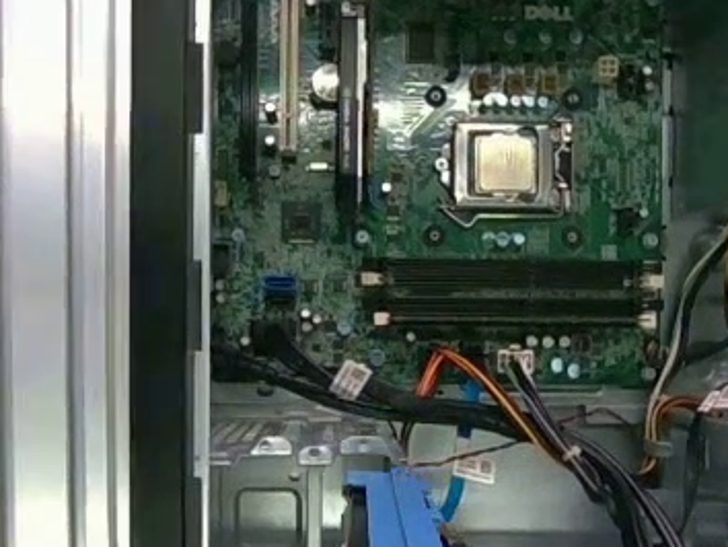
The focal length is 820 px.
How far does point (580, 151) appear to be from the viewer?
1.489 ft

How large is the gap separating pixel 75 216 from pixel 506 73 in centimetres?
25.0

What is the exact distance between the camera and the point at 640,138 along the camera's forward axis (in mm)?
456

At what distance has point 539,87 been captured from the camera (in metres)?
0.454

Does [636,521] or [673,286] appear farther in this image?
[673,286]

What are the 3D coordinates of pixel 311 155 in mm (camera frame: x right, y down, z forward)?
(-28, -63, 445)

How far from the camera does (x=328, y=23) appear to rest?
1.463ft

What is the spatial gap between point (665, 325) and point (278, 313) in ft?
0.701

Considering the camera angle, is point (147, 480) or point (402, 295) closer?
point (147, 480)

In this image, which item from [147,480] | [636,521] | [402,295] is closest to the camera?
[147,480]

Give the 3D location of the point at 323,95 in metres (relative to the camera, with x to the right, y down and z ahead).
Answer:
(-0.021, -0.094, 0.443)

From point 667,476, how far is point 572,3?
10.21 inches

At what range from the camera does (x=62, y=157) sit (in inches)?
18.07

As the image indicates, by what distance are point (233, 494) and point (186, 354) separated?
0.190 m

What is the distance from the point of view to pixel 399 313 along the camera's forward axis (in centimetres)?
43.3

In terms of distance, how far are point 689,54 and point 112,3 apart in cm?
31.8

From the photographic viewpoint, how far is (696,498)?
0.392 m

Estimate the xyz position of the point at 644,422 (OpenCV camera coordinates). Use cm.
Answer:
(15.6, 8.3, 44.8)

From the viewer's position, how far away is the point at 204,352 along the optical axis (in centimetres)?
28.7

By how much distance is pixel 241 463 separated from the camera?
0.446 m

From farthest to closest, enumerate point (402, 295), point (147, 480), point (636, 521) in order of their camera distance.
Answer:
point (402, 295)
point (636, 521)
point (147, 480)

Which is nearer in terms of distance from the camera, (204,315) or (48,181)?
(204,315)

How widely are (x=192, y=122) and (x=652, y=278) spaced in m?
0.260
